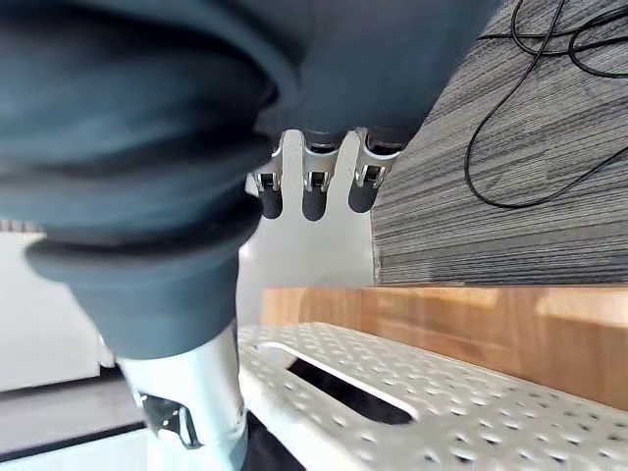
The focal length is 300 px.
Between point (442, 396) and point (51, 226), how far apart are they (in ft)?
0.50

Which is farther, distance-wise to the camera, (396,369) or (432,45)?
(396,369)

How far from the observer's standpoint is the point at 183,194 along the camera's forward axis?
48mm

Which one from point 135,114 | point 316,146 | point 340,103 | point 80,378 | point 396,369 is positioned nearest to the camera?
point 135,114

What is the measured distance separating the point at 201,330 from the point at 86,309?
0.02 meters

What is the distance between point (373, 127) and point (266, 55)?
0.04m

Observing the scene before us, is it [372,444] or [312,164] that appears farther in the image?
[312,164]

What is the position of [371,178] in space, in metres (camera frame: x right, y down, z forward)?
(0.034, -0.036, 0.153)

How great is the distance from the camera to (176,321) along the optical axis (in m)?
0.06

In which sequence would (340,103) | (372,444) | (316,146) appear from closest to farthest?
(340,103)
(372,444)
(316,146)

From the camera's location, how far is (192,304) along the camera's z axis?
2.44 inches

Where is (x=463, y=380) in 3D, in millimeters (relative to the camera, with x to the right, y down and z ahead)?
(80, 67, 151)

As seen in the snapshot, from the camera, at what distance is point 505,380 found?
0.495 ft

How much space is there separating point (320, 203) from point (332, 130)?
0.11 meters

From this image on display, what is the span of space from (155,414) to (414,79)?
3.95 inches

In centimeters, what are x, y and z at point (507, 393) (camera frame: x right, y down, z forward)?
(9.3, 6.8, 13.7)

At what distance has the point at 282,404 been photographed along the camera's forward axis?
125 millimetres

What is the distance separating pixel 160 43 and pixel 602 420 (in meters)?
0.18

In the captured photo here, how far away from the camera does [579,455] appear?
9.5 cm

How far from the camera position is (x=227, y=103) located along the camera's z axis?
0.05 m

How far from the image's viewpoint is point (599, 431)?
106 millimetres

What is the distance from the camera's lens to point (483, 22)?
5.9 cm

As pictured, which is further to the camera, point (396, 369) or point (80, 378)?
point (80, 378)
